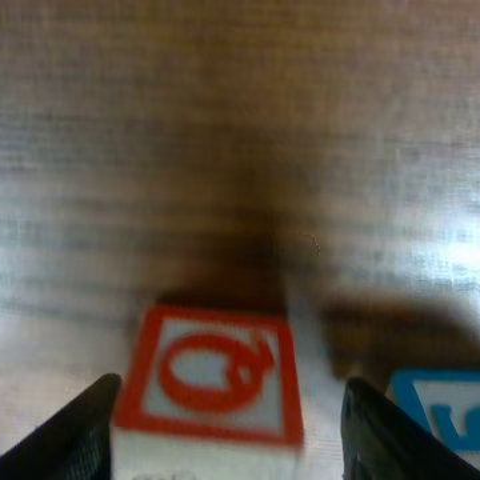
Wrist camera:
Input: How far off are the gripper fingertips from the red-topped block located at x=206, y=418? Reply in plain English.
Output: The red-topped block located at x=206, y=418 is located 1.0 inches from the end effector's fingertips.
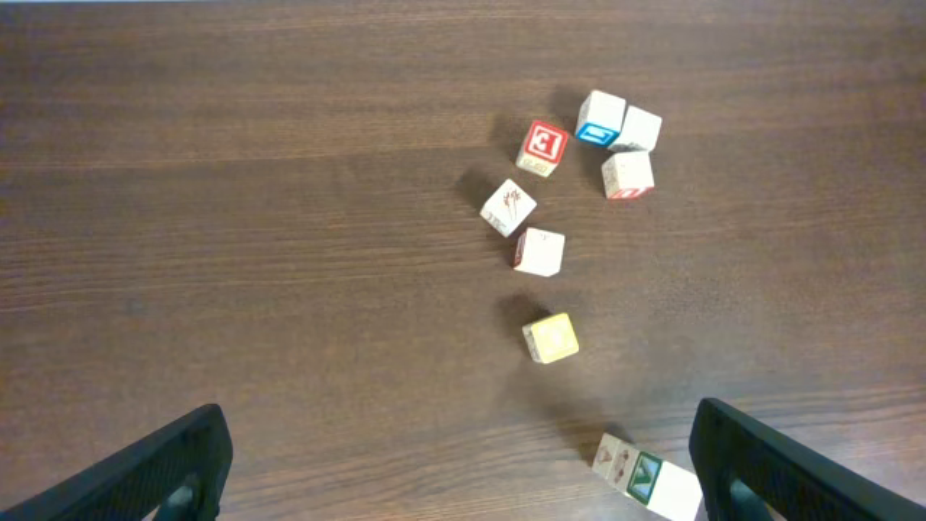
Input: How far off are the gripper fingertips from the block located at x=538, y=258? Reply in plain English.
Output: The block located at x=538, y=258 is located 10.9 inches from the end effector's fingertips.
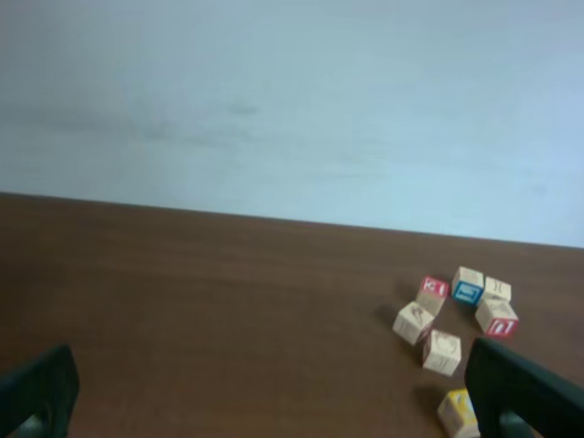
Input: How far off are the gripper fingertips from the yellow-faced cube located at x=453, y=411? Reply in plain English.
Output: The yellow-faced cube located at x=453, y=411 is located 13.4 inches from the end effector's fingertips.
